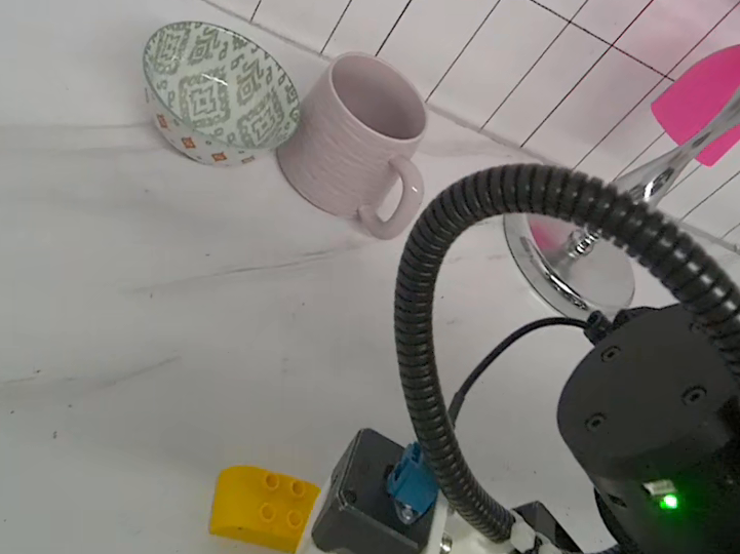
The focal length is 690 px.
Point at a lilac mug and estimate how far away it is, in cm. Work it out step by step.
Pixel: (371, 144)
Opposite edges: (330, 212), (401, 74)
Size in the image = sqrt((401 - 330)**2 + (212 - 74)**2) = 155 px
Actual size ~ 11.7 cm
Depth = focal length * actual size / size in the image = 690 * 11.7 / 155 = 52.1 cm
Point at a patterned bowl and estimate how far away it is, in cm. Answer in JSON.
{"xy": [221, 92], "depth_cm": 52.6}
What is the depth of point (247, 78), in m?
0.528
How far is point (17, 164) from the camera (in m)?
0.431
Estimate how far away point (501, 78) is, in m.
0.723
